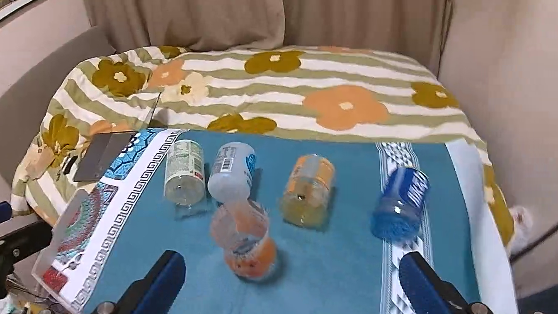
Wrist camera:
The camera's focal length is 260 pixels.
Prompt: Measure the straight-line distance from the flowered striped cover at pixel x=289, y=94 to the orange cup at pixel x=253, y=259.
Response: 0.764 metres.

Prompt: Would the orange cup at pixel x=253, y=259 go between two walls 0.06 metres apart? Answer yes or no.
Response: Yes.

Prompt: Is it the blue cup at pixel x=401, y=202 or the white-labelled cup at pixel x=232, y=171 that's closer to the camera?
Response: The blue cup.

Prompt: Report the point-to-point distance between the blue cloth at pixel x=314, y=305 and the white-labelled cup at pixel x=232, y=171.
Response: 0.198 metres.

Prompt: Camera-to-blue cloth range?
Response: 0.267 metres.

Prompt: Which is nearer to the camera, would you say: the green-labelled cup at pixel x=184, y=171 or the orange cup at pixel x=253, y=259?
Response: The orange cup.

